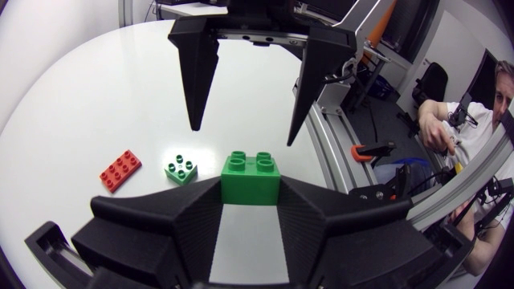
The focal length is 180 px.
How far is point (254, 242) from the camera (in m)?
0.188
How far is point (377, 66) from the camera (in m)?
1.319
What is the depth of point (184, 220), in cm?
4.4
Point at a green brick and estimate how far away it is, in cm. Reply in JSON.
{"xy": [250, 175], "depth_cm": 9.2}
